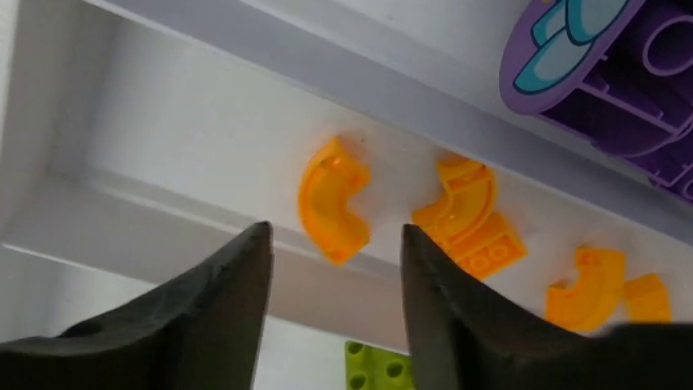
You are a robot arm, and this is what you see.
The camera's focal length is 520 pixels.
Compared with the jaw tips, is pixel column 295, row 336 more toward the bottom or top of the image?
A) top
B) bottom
B
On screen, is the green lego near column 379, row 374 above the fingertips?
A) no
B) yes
A
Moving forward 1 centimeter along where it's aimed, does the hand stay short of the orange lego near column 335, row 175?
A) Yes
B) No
A
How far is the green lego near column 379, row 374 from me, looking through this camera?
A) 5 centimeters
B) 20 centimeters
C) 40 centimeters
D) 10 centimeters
B
